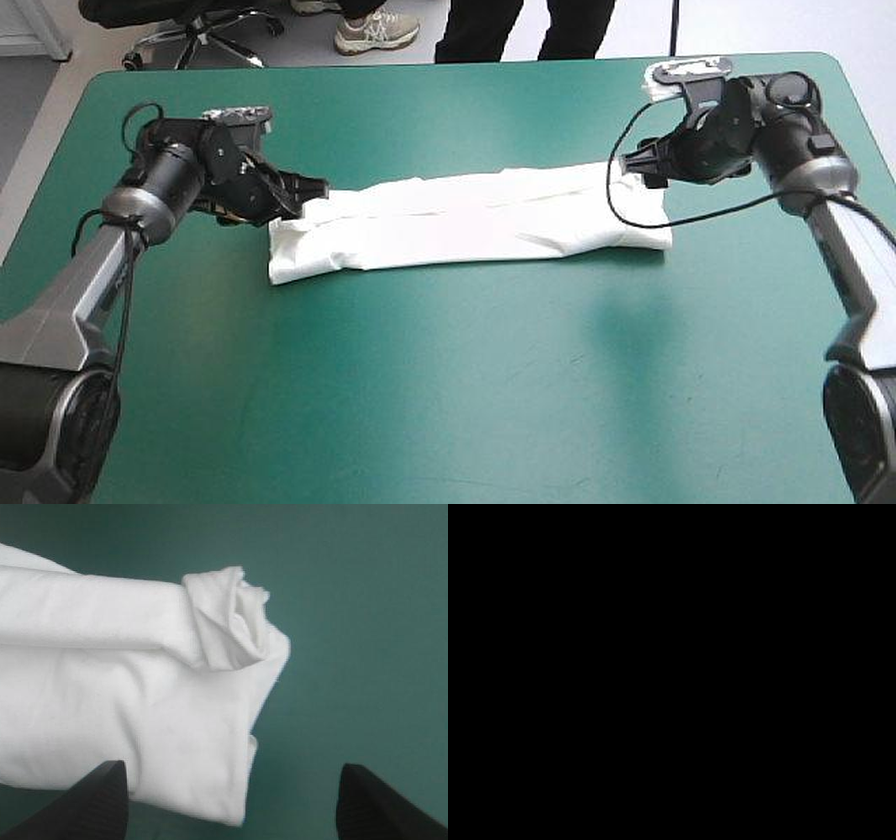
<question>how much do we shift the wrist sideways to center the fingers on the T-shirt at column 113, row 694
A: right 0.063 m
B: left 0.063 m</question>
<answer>B</answer>
